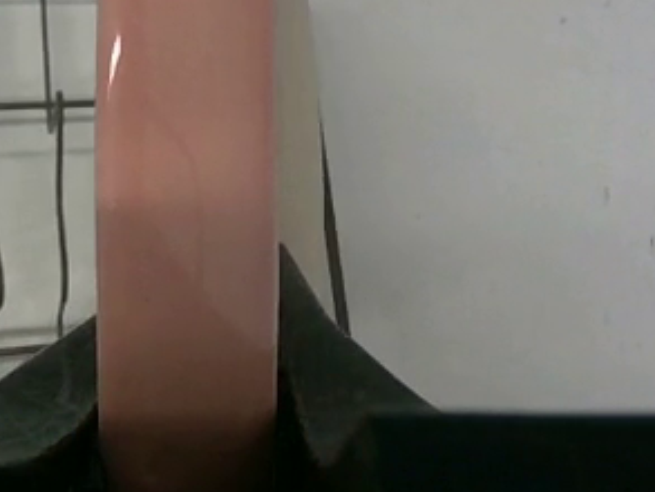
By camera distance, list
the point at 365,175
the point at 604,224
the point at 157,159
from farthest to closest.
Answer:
the point at 604,224 > the point at 365,175 > the point at 157,159

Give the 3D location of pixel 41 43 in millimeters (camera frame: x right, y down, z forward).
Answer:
(-141, -99, 416)

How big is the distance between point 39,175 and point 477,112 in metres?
0.232

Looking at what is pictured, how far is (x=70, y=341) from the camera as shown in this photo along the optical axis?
99 millimetres

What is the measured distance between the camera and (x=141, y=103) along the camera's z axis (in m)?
0.076

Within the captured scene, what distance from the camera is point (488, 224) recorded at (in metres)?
0.470

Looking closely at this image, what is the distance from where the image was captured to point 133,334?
78 millimetres

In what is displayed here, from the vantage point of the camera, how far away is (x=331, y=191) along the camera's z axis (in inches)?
17.44

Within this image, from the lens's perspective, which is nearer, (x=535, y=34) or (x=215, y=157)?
(x=215, y=157)

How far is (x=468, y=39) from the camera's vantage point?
0.487m

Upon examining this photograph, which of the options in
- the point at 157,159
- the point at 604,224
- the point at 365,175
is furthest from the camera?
the point at 604,224

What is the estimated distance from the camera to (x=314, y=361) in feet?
0.314

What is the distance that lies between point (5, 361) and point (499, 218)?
0.257m

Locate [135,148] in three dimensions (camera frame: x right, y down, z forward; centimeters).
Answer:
(-1.7, -0.9, 7.7)

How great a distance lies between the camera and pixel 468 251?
46.4cm

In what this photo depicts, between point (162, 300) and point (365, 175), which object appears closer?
point (162, 300)

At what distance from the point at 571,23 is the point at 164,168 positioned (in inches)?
18.65

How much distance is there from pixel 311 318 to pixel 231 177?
35mm

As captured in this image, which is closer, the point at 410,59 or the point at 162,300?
the point at 162,300

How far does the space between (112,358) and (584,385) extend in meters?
0.423

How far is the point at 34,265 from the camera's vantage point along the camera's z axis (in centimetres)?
39.8

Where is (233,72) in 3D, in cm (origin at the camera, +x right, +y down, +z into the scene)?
(-0.8, -1.5, 7.8)

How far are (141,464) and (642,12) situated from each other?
20.18 inches
